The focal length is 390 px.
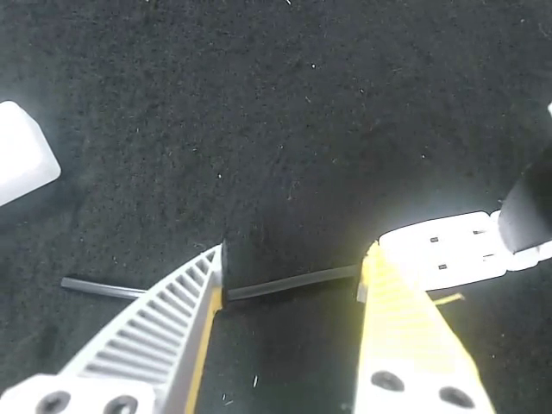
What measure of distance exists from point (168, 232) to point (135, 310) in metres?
0.079

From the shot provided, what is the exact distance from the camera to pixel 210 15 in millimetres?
213

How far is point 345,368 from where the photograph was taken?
16.7 cm

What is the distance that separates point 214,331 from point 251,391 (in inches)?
1.09

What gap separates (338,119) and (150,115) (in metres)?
0.095

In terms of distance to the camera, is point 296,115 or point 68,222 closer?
point 68,222

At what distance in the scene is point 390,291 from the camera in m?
0.103

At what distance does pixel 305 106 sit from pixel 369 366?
0.151 metres

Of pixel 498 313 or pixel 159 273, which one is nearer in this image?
pixel 159 273

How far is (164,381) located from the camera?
7.7 centimetres

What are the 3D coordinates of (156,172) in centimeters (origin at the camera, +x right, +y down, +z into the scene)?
(-5.0, -1.3, 17.9)

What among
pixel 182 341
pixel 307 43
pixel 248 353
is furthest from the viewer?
pixel 307 43

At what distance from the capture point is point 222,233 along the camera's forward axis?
0.176 meters

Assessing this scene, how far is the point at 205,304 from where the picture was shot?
10.4 centimetres

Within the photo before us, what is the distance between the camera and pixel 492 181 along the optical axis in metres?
0.209

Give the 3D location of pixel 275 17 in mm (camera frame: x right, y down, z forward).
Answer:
(5, -102, 219)

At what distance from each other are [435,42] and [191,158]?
0.529ft

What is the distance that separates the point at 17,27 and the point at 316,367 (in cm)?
21.2

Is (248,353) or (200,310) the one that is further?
(248,353)

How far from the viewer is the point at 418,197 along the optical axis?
0.653 feet

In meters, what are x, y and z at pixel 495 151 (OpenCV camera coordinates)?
(0.125, -0.027, 0.216)

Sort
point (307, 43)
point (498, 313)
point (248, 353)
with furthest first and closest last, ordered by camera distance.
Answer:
point (307, 43) > point (498, 313) > point (248, 353)

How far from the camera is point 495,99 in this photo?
0.227m
